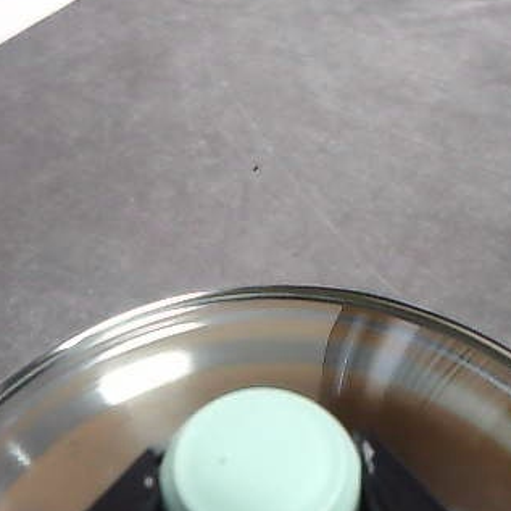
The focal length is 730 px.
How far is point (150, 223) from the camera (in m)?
0.447
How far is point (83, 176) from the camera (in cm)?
48.5
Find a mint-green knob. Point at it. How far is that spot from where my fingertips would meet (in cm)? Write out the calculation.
Where the fingertips would meet: pixel (261, 433), depth ≈ 13.3 cm
Mint-green knob: pixel (261, 466), depth ≈ 10.0 cm
Ahead = object depth − fingertip depth = 10.0 − 13.3 = -3.3 cm
Right of the fingertips ≈ 0.0 cm
Down from the fingertips ≈ -0.2 cm
Total distance = √(ahead² + right² + down²) = √((-3.3)² + 0.0² + (-0.2)²) = 3.3 cm
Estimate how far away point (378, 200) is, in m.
0.452
